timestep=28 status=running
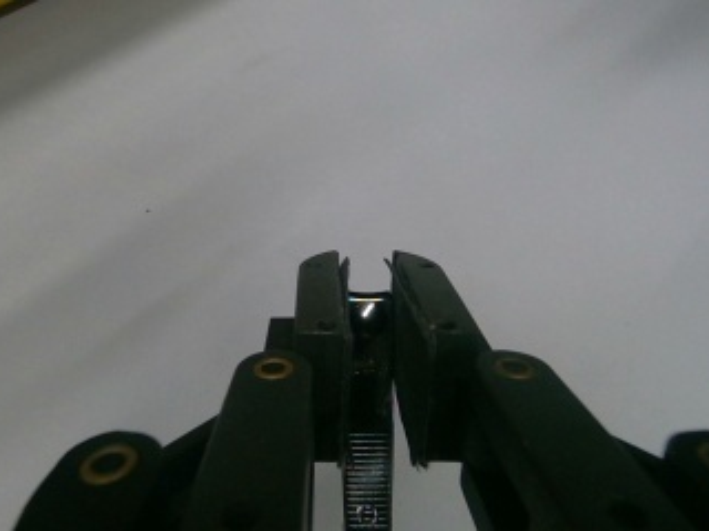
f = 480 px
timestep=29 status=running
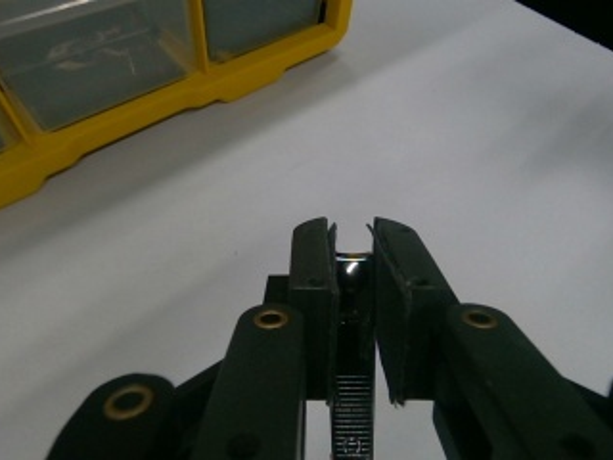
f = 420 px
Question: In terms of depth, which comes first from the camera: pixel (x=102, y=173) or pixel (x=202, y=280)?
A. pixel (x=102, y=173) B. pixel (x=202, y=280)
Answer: B

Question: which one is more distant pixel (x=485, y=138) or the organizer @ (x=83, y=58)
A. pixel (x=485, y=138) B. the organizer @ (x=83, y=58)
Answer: A

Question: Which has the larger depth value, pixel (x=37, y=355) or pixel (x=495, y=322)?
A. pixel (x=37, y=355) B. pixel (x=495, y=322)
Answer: A

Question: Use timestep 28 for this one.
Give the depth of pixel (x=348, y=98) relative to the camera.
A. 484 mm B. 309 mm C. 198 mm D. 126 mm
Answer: C

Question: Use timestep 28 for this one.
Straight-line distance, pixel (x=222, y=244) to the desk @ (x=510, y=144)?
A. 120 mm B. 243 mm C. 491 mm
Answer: A

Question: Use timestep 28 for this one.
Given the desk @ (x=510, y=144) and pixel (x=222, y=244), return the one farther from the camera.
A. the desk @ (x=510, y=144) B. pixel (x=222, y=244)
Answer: A

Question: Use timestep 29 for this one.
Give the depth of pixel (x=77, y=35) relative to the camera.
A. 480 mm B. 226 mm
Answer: B

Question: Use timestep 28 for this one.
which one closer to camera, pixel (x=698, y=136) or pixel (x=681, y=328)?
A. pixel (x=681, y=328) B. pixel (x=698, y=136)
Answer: A

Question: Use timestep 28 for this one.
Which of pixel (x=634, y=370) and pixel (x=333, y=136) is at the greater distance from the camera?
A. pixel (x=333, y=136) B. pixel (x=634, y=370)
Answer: A

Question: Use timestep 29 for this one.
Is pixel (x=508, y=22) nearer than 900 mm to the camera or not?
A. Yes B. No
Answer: A

